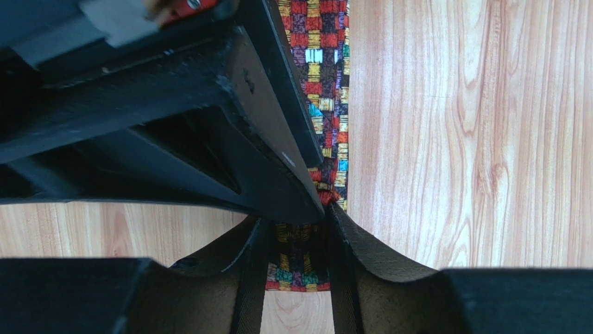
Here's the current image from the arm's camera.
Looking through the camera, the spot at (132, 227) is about 7 in away.
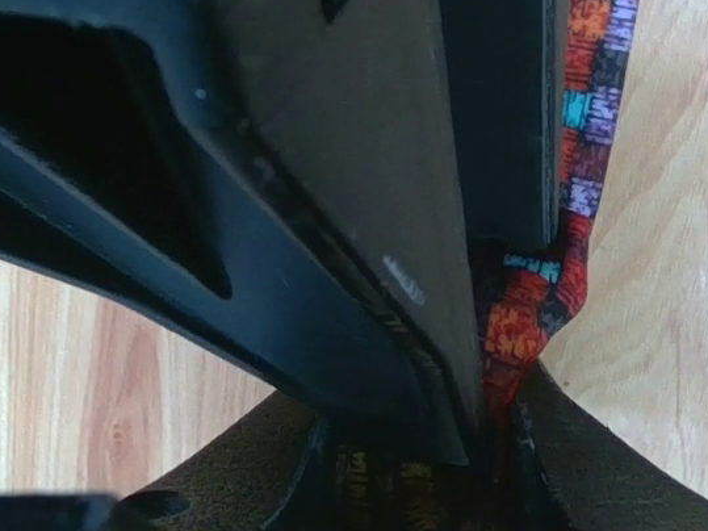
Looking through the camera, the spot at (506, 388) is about 4 in away.
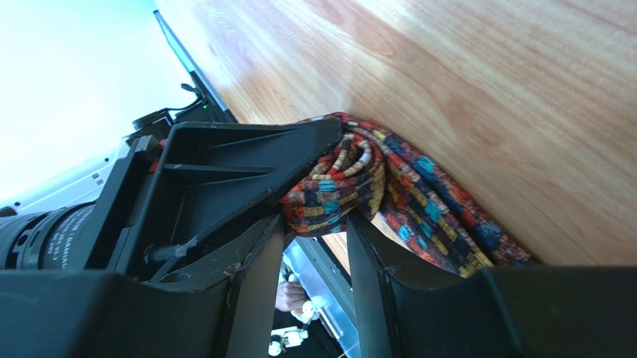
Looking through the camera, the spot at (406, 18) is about 3 in away.
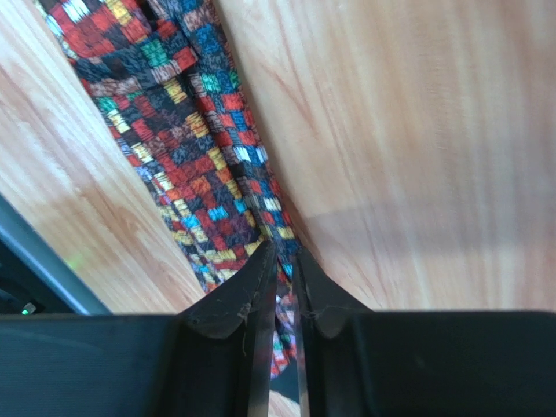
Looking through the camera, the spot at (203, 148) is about 6 in away.
